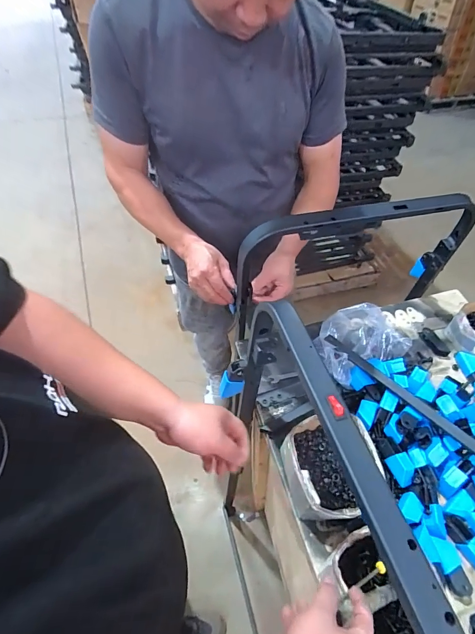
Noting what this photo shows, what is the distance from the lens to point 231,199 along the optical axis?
774 millimetres

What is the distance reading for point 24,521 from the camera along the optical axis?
0.744ft

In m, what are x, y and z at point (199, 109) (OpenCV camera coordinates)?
(-0.061, -0.365, 0.677)

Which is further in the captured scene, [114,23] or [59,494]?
[114,23]

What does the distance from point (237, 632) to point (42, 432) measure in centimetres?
118.3

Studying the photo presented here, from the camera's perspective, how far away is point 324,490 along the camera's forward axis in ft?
1.827

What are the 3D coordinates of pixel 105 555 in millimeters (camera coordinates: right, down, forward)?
(-93, 174, 255)

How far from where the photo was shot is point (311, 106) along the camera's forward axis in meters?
0.723

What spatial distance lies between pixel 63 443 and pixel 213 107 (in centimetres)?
61.3

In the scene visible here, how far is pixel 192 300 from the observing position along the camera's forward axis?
3.424 ft

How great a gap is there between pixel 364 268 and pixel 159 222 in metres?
1.578

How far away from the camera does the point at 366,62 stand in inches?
52.87

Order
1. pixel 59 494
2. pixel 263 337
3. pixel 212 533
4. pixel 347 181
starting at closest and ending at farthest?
pixel 59 494
pixel 263 337
pixel 212 533
pixel 347 181

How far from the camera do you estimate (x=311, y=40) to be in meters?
0.639

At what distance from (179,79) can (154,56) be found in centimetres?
4.7

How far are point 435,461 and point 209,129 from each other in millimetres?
726

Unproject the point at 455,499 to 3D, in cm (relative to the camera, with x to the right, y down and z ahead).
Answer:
(38.8, 32.6, 56.1)

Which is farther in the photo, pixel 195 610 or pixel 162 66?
pixel 195 610

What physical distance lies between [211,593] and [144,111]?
4.478 feet

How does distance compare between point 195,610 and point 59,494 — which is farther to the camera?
point 195,610

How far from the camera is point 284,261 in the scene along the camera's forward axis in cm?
74.4

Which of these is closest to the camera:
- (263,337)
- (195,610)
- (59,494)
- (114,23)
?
(59,494)

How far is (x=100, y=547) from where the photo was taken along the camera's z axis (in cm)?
25.5
